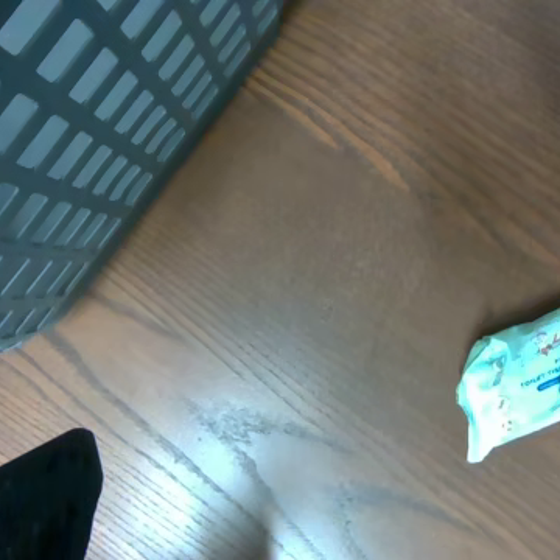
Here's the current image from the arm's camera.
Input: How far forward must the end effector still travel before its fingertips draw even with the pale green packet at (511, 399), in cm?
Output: ~18.9 centimetres
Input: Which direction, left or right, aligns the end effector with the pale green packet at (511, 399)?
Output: Right
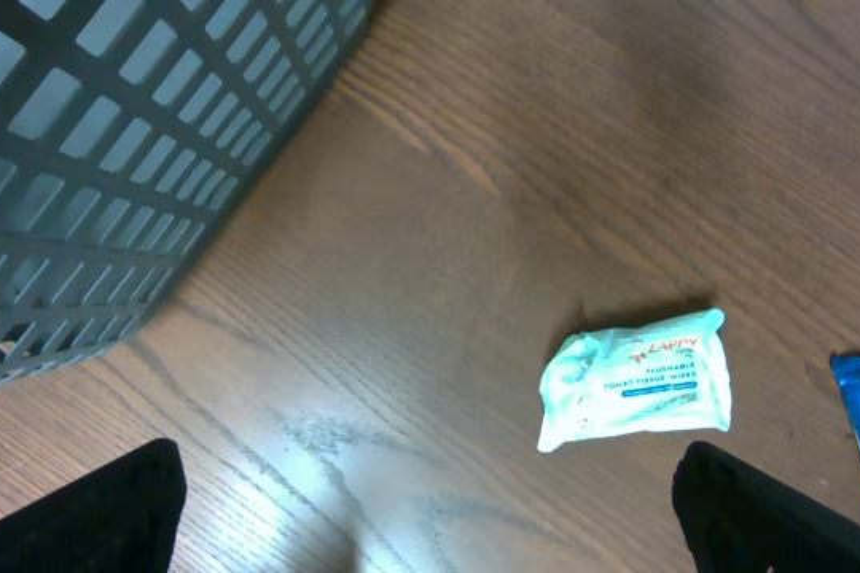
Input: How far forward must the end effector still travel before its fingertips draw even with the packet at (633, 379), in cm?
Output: ~19.6 centimetres
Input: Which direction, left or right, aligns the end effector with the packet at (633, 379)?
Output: Right
